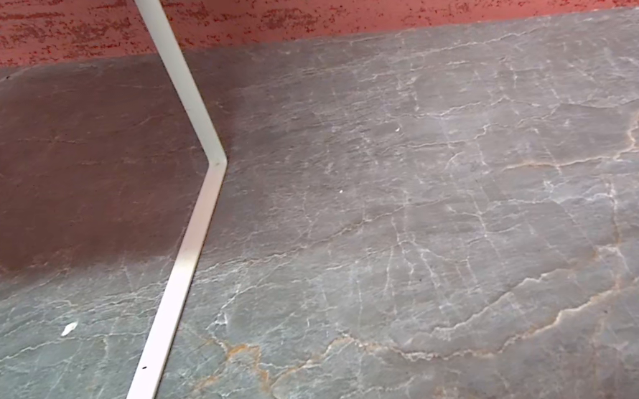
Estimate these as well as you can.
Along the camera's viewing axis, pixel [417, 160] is 29.8 cm out.
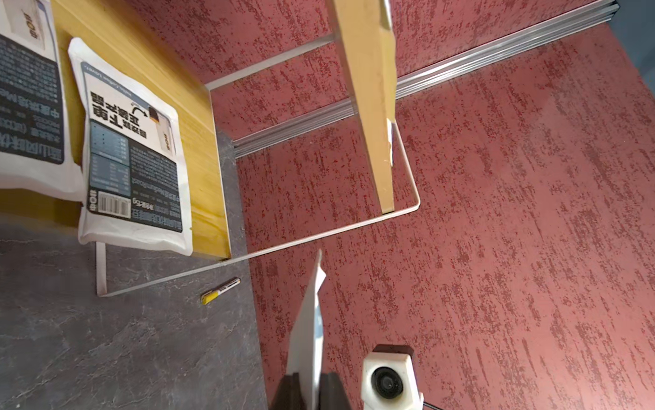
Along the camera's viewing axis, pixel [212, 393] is 48.7 cm out.
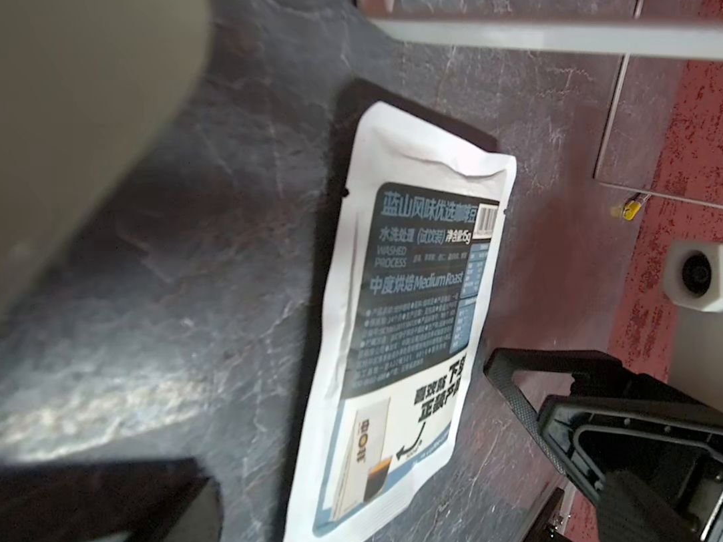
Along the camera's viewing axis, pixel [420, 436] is 16.5 cm out.
